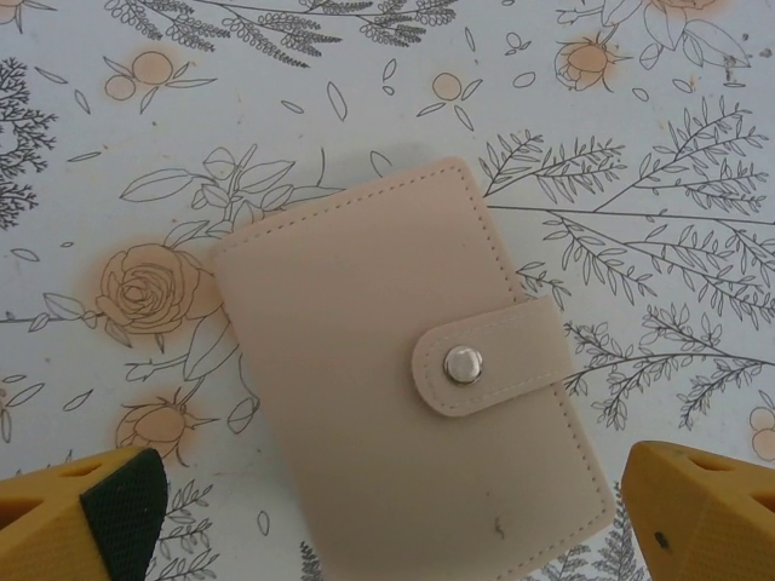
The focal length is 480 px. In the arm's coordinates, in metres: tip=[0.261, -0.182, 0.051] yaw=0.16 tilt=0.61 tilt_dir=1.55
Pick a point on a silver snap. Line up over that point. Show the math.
Silver snap: pixel (464, 363)
Where the gripper would land: (382, 451)
Error right in the picture ≈ 0.019 m
Error up in the picture ≈ 0.020 m
Picture right, in the arm's axes = (cos(yaw), sin(yaw)) = (cos(0.16), sin(0.16)) = (0.987, 0.159)
Picture up, in the arm's axes = (-sin(yaw), cos(yaw)) = (-0.159, 0.987)
Move = error right × picture right + error up × picture up = 0.019 × (0.987, 0.159) + 0.020 × (-0.159, 0.987) = (0.016, 0.023) m
Target = tip + move = (0.261, -0.182) + (0.016, 0.023) = (0.277, -0.159) m
Distance to move = √(0.016² + 0.023²) = 0.028 m
Lined up before moving (within 0.02 m)? 0.028 ≥ 0.02, so no
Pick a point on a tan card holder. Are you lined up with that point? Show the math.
Tan card holder: pixel (372, 297)
Where the gripper would land: (382, 451)
Error right in the picture ≈ -0.002 m
Error up in the picture ≈ 0.037 m
Picture right, in the arm's axes = (cos(yaw), sin(yaw)) = (cos(0.16), sin(0.16)) = (0.987, 0.159)
Picture up, in the arm's axes = (-sin(yaw), cos(yaw)) = (-0.159, 0.987)
Move = error right × picture right + error up × picture up = -0.002 × (0.987, 0.159) + 0.037 × (-0.159, 0.987) = (-0.008, 0.036) m
Target = tip + move = (0.261, -0.182) + (-0.008, 0.036) = (0.253, -0.146) m
Distance to move = √((-0.008)² + 0.036²) = 0.037 m
Lined up (within 0.02 m)? 0.037 ≥ 0.02, so no
